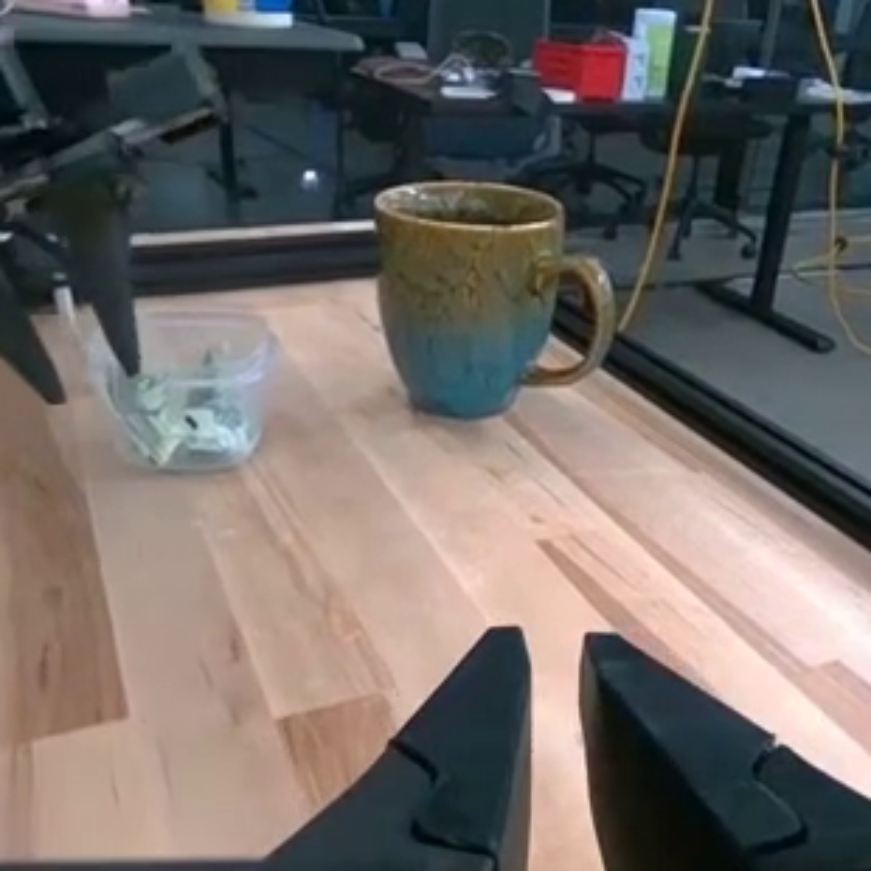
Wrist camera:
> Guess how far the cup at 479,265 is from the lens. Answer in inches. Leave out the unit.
17.9
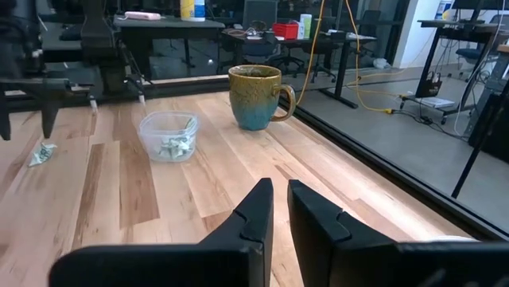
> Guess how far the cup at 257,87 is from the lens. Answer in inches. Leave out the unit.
18.1
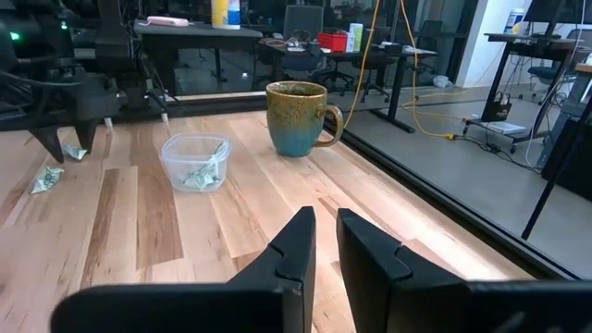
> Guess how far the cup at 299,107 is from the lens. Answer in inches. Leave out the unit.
18.3
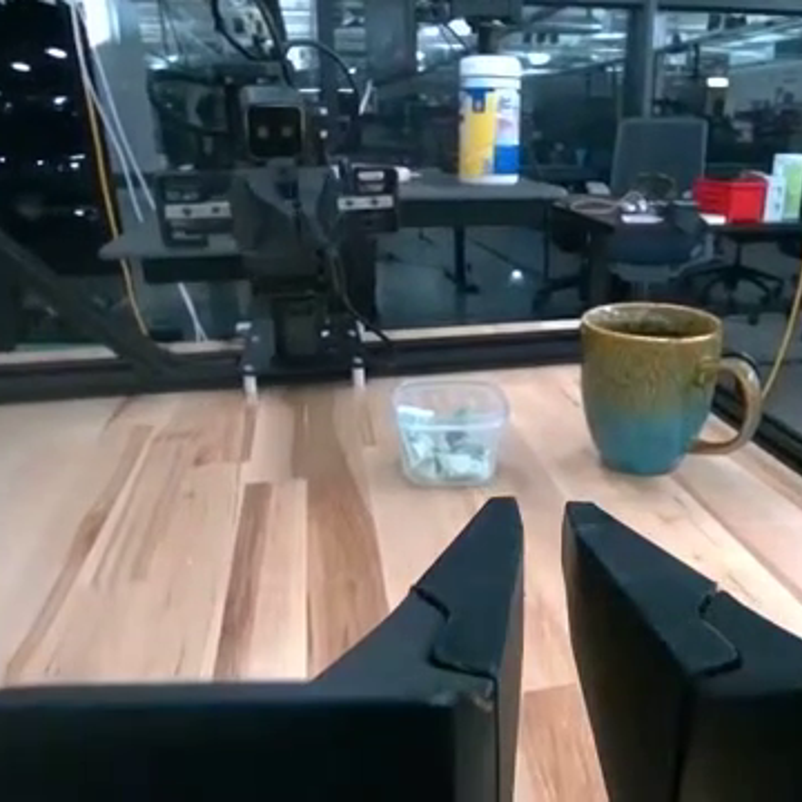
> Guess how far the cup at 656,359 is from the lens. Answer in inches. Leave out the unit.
19.4
